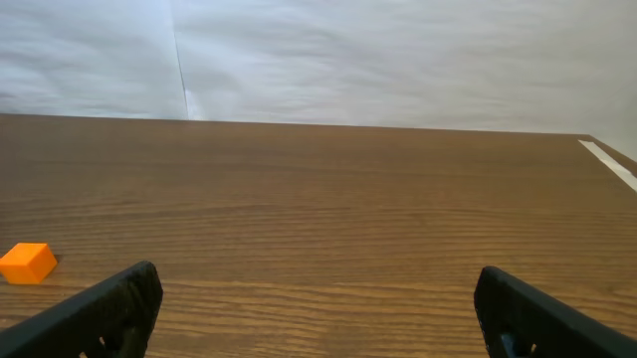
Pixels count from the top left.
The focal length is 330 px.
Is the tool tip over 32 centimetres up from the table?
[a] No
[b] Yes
a
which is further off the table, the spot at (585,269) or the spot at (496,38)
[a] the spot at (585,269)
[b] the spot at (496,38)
b
